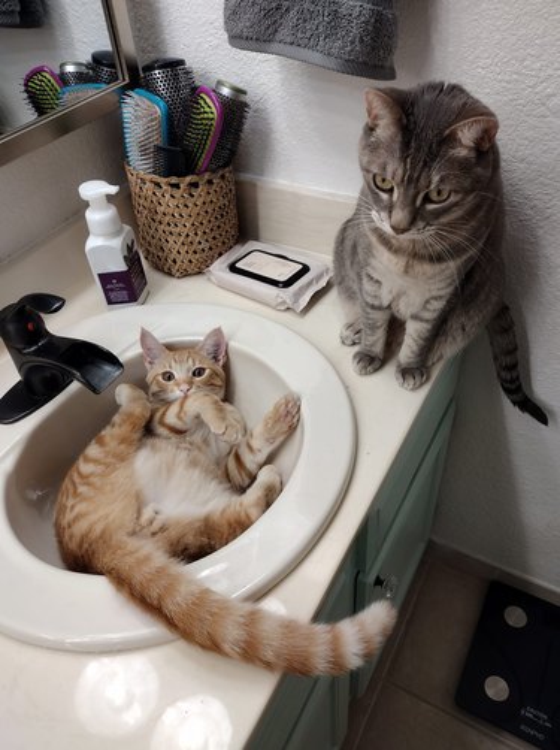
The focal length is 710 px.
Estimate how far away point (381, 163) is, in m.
0.822
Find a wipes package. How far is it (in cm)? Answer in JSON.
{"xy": [271, 274], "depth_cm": 105.4}
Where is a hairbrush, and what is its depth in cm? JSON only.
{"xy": [230, 123], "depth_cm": 99.1}
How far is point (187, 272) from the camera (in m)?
1.096
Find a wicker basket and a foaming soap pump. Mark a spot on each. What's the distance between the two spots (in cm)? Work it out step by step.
Wicker basket: at (184, 218), depth ≈ 102.8 cm
Foaming soap pump: at (112, 248), depth ≈ 96.7 cm
Difference in the image plane ≈ 10.4 cm
Depth difference = 102.8 - 96.7 = 6.1 cm
Total distance = sqrt(difference in the image plane^2 + depth difference^2) = sqrt(10.4^2 + 6.1^2) = 12.1 cm
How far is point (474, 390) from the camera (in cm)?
117.7
